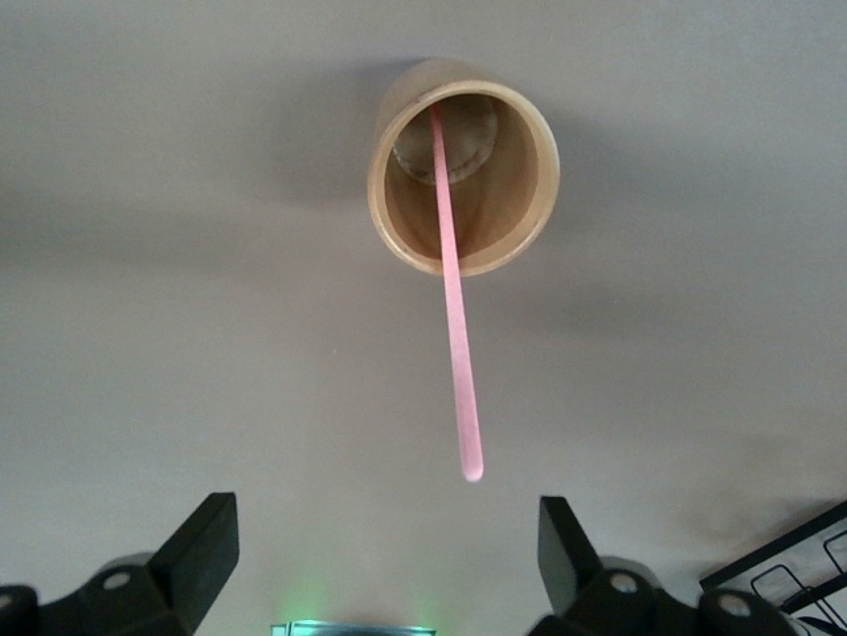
keeping the gripper still, which horizontal direction in the frame should the brown cup at x=498, y=138 go to line up with it?
left
Does the straight-line distance between the gripper's fingertips and the pink chopstick at x=459, y=347 exceed 0.16 m?
nope
Would you say the brown cup at x=498, y=138 is closer to the viewer than the pink chopstick at x=459, y=347, or farther from the viewer?
farther
Which vertical direction in the image is the pink chopstick at x=459, y=347 from the brown cup at x=498, y=138? Answer up or down.
down
